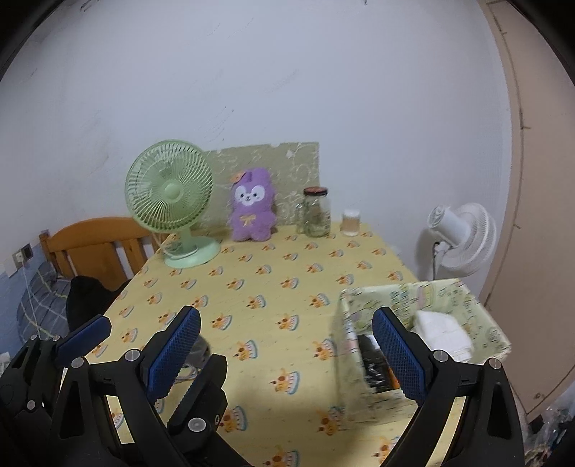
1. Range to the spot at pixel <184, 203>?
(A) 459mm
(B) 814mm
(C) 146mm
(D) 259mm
(A)
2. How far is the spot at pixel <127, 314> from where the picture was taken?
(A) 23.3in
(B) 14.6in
(B)
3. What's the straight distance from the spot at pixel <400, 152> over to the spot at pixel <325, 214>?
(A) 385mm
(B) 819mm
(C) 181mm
(A)
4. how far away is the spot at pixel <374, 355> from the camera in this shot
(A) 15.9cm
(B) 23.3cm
(B)
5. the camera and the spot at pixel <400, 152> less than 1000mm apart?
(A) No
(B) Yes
(B)
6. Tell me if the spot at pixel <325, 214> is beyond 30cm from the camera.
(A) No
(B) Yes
(B)
